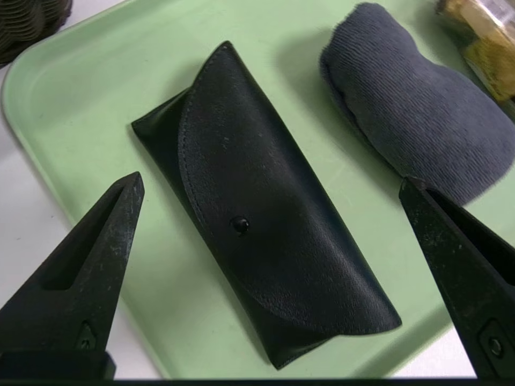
The grey terry cloth at 431,122 sits 0.18 m from the camera.
Along its longest axis, the grey terry cloth at 431,122 measures 0.12 m.
